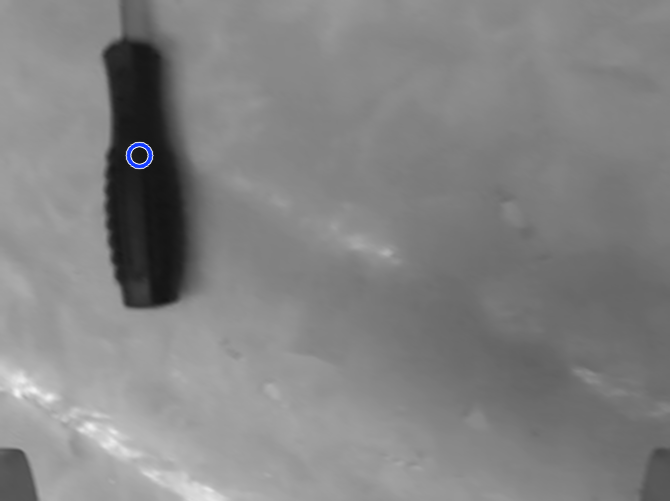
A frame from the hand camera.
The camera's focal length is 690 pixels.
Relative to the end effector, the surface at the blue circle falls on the left.
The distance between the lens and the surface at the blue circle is nineteen centimetres.
